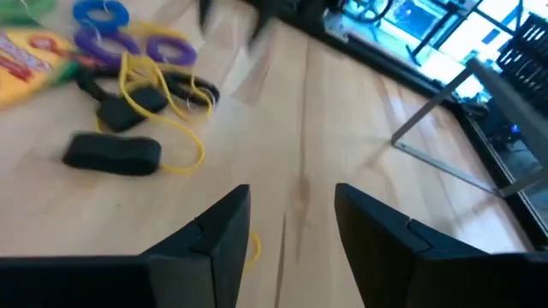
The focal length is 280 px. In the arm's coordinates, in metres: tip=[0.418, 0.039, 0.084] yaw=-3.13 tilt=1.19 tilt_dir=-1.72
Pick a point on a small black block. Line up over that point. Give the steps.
Small black block: pixel (121, 155)
Where the gripper would land: (230, 287)
Error right in the picture ≈ -0.086 m
Error up in the picture ≈ 0.058 m
Picture right, in the arm's axes = (cos(yaw), sin(yaw)) = (cos(-3.13), sin(-3.13)) = (-1.000, -0.012)
Picture up, in the arm's axes = (-sin(yaw), cos(yaw)) = (0.012, -1.000)
Move = error right · picture right + error up · picture up = -0.086 · (-1.000, -0.012) + 0.058 · (0.012, -1.000) = (0.087, -0.057) m
Goal = tip + move = (0.418, 0.039) + (0.087, -0.057) = (0.505, -0.018) m
Length of the move = √(0.087² + (-0.057)²) = 0.104 m
Lined up before moving (within 0.02 m)? 0.104 ≥ 0.02, so no
